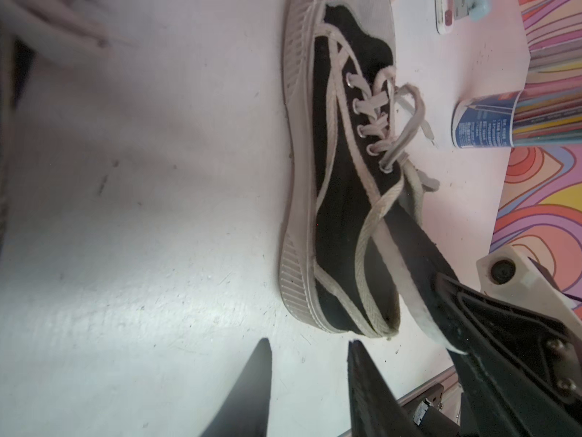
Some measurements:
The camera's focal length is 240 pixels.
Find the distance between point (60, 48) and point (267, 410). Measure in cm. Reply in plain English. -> The distance of point (60, 48) from point (267, 410) is about 15.6 cm.
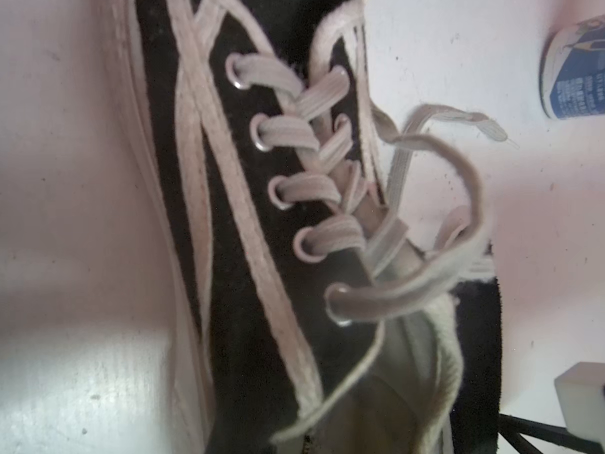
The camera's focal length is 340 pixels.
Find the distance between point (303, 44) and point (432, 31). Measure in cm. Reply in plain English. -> The distance of point (303, 44) from point (432, 31) is about 14.4 cm.
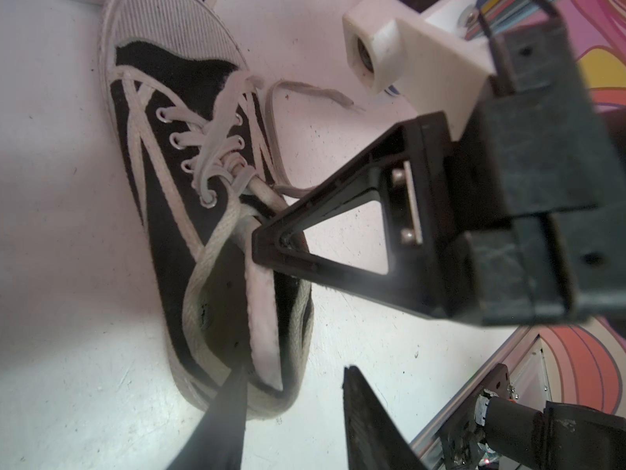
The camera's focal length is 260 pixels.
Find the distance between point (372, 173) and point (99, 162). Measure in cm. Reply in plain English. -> The distance of point (372, 173) from point (99, 162) is about 15.2 cm.
